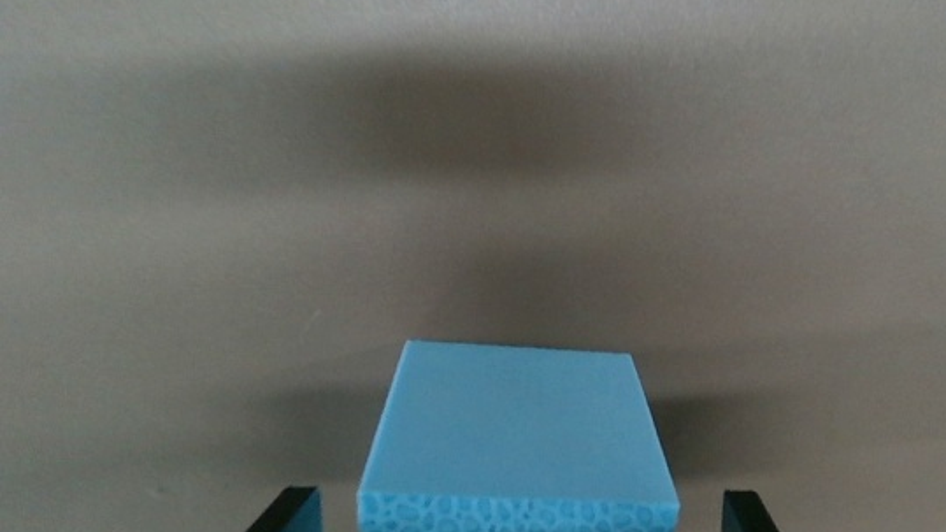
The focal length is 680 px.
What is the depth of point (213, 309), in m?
0.170
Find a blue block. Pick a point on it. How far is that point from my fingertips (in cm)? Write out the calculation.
Where the fingertips would meet: at (524, 503), depth ≈ 16.4 cm
Blue block: at (520, 503), depth ≈ 12.6 cm
Forward = object depth - fingertip depth = 12.6 - 16.4 = -3.8 cm
Right of the fingertips ≈ 0.2 cm
Down from the fingertips ≈ -1.5 cm
Total distance = √(forward² + right² + down²) = √((-3.8)² + 0.2² + (-1.5)²) = 4.1 cm
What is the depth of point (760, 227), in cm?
17.5
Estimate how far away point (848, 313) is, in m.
0.185
